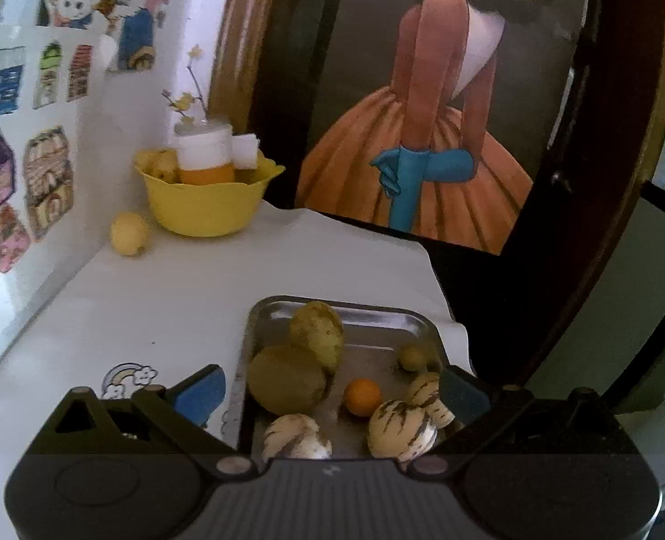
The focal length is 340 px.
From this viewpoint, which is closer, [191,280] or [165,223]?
[191,280]

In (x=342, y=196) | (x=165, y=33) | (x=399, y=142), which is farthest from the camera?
(x=342, y=196)

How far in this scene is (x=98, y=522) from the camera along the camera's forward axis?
0.033 m

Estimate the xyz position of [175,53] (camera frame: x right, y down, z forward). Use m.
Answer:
(-0.253, -0.355, 0.415)

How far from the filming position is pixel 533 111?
665 millimetres

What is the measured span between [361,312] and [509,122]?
2.167 feet

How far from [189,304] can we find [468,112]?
0.717 m

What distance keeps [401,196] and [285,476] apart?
80.4cm

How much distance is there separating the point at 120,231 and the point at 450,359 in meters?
0.424

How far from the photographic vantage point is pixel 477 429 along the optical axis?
0.068m

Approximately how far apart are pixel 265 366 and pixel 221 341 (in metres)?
0.081

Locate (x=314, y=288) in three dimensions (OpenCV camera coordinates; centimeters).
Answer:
(-2.2, 2.4, 41.6)

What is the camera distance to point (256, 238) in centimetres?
48.5

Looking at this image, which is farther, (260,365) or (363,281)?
(363,281)

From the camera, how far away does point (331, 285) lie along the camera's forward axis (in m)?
0.429

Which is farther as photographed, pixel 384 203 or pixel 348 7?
pixel 384 203

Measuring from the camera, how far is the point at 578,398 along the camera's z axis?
0.072m

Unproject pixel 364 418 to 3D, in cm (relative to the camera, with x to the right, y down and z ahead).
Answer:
(2.7, 12.7, 26.8)

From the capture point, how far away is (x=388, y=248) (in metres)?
0.554

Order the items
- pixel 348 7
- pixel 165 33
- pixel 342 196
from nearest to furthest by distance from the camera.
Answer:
pixel 165 33, pixel 348 7, pixel 342 196

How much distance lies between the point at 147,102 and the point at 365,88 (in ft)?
1.525

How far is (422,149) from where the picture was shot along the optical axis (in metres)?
0.739

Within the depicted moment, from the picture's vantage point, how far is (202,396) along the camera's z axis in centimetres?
11.2
